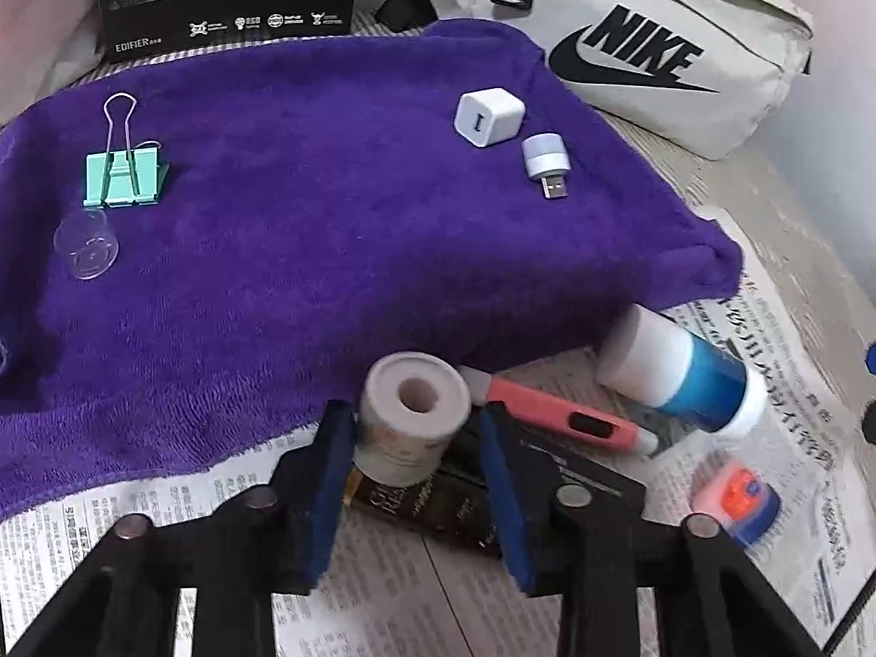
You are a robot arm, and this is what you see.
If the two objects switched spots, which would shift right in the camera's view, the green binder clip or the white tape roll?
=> the green binder clip
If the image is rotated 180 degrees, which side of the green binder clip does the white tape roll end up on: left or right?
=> left
